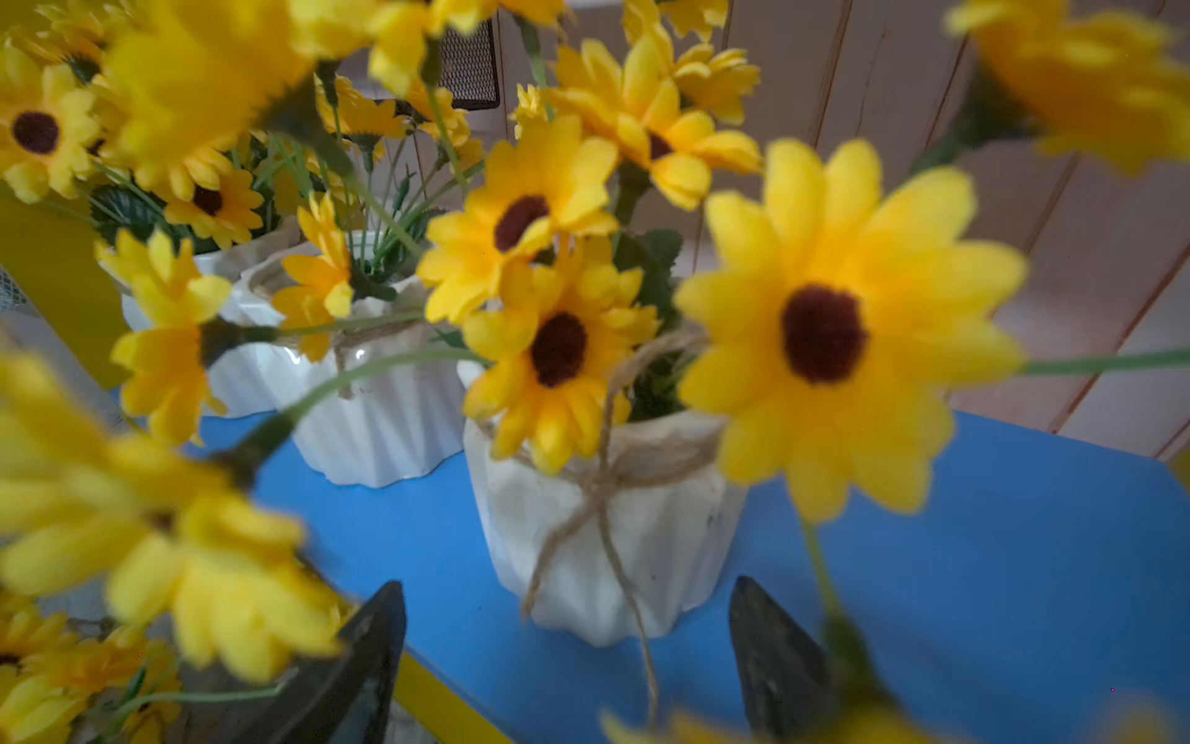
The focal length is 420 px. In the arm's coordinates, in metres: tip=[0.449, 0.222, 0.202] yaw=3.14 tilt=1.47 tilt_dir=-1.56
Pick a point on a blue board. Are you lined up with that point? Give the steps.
Blue board: pixel (1018, 597)
Spot straight below the gripper: (582, 699)
Offset right in the picture ≈ 0.140 m
Offset up in the picture ≈ 0.023 m
Picture right, in the arm's axes = (cos(yaw), sin(yaw)) = (cos(3.14), sin(3.14)) = (-1.000, 0.002)
Picture up, in the arm's axes = (-sin(yaw), cos(yaw)) = (-0.002, -1.000)
Move = offset right * picture right + offset up * picture up = 0.140 * (-1.000, 0.002) + 0.023 * (-0.002, -1.000) = (-0.140, -0.023) m
New position = tip + move = (0.449, 0.222) + (-0.140, -0.023) = (0.309, 0.199) m
Distance to move = sqrt((-0.140)^2 + (-0.023)^2) = 0.142 m
Lined up (within 0.02 m)? 0.142 >= 0.02, so no
